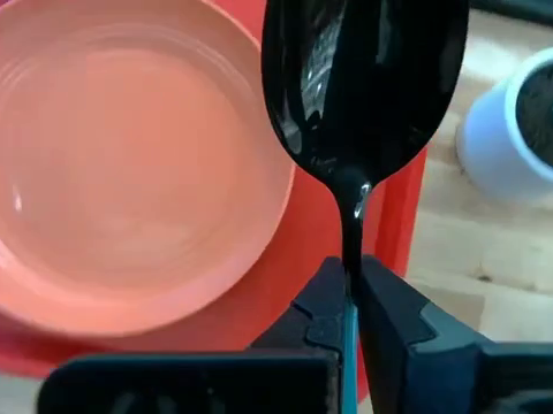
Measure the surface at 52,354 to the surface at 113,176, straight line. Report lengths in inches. Best guess: 5.2 inches.
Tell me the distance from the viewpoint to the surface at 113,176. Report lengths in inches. Estimated at 11.6 inches.
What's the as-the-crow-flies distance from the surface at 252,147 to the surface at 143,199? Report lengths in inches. Around 3.6 inches, point to point.
